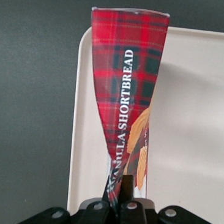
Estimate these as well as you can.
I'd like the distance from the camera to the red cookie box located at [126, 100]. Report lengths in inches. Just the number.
4.9
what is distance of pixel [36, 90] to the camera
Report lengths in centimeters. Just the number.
28.7
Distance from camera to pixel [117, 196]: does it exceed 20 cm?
no
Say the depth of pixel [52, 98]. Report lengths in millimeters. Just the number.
287
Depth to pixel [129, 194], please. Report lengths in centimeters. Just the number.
13.3
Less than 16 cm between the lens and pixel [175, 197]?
no
